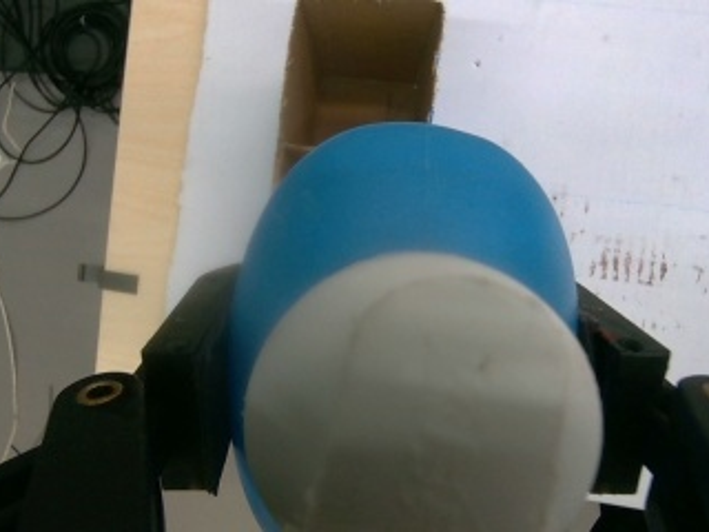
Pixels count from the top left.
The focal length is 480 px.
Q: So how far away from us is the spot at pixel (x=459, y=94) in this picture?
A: The spot at pixel (x=459, y=94) sits about 47.4 cm away.
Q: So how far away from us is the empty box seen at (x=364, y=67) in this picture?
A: The empty box seen at (x=364, y=67) sits about 44.5 cm away.
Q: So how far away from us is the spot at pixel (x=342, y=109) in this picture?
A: The spot at pixel (x=342, y=109) sits about 47.7 cm away.
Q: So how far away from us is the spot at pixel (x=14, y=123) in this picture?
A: The spot at pixel (x=14, y=123) sits about 117.5 cm away.
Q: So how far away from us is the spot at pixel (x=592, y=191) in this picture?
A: The spot at pixel (x=592, y=191) sits about 47.4 cm away.
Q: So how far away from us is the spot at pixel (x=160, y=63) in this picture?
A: The spot at pixel (x=160, y=63) sits about 50.3 cm away.
